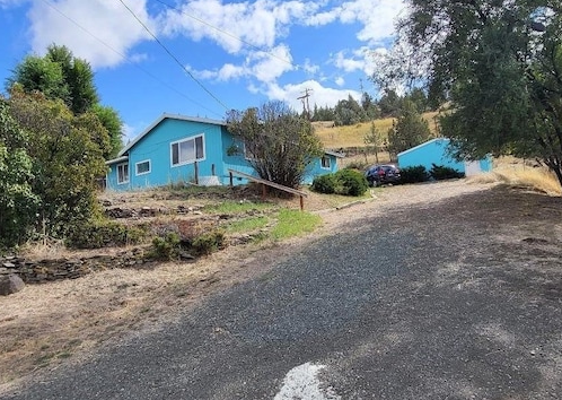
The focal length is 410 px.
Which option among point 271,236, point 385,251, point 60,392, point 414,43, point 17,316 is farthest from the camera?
point 414,43

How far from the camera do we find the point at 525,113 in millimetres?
9345

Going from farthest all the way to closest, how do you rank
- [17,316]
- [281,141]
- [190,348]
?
[281,141]
[17,316]
[190,348]

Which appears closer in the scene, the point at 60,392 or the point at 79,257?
the point at 60,392

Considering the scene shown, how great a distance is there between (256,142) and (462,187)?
9.33 metres

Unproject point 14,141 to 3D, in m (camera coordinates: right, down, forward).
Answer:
(-5.68, -1.24, 8.31)

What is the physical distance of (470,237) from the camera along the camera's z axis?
24.9ft

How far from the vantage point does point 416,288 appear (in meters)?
5.19

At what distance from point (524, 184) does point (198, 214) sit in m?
11.7

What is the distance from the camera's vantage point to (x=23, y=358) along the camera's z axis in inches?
169

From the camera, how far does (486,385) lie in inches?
119

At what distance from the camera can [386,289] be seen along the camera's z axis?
5.30 meters

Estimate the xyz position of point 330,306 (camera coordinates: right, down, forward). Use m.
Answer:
(0.58, 1.28, 4.94)

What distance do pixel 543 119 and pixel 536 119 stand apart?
16.3 inches

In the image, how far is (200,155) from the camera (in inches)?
725

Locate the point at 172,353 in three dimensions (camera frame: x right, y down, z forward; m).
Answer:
(-1.10, 1.54, 4.06)

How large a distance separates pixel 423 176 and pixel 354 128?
4397cm

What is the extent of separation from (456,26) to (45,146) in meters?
10.3

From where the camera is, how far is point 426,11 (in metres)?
10.5

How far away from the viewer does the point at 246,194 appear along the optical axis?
48.0ft

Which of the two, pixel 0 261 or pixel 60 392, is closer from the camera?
pixel 60 392

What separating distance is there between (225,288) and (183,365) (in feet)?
7.82

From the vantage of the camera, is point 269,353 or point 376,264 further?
point 376,264
